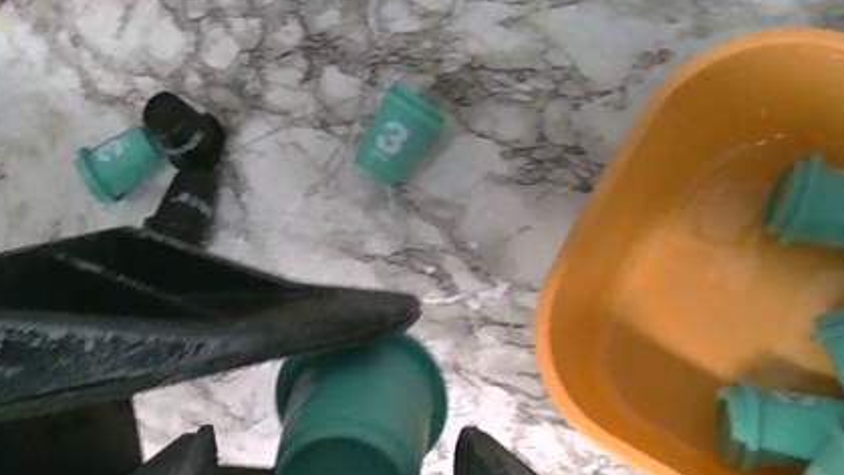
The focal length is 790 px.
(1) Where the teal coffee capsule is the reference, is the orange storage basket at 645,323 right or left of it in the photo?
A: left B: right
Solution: B
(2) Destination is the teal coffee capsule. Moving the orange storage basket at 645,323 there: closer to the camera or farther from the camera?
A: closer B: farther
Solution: A
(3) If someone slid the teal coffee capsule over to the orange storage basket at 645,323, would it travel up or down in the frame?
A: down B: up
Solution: B
